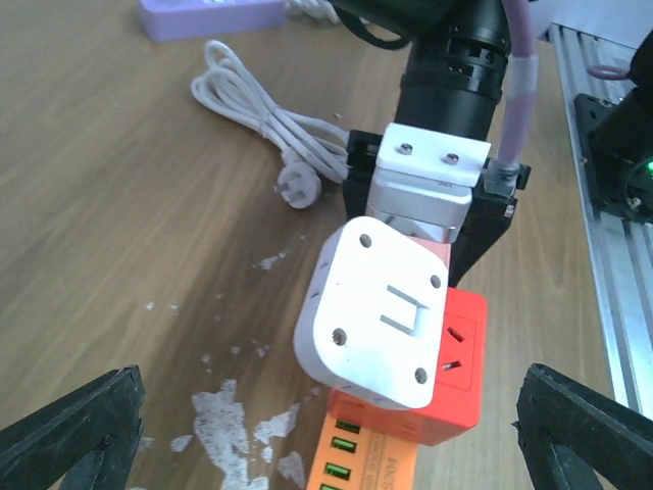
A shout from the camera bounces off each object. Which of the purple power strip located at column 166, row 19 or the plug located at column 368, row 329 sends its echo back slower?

The purple power strip

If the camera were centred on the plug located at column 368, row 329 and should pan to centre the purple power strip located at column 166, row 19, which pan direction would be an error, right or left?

Right

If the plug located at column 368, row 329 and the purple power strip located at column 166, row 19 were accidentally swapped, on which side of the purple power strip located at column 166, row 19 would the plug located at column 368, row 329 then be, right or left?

Left

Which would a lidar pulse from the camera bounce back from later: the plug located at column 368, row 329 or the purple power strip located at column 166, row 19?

The purple power strip

